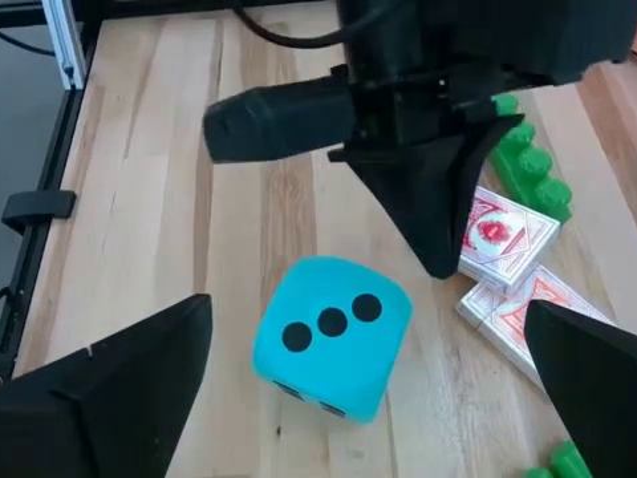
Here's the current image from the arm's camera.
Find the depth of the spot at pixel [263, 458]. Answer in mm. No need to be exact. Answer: Approx. 286 mm
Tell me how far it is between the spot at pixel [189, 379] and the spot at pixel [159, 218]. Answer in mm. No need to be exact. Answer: Approx. 307 mm
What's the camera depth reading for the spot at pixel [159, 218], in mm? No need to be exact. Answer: Approx. 377 mm
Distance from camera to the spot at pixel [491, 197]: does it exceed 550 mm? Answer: No
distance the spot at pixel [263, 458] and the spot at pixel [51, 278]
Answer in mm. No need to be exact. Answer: Approx. 226 mm
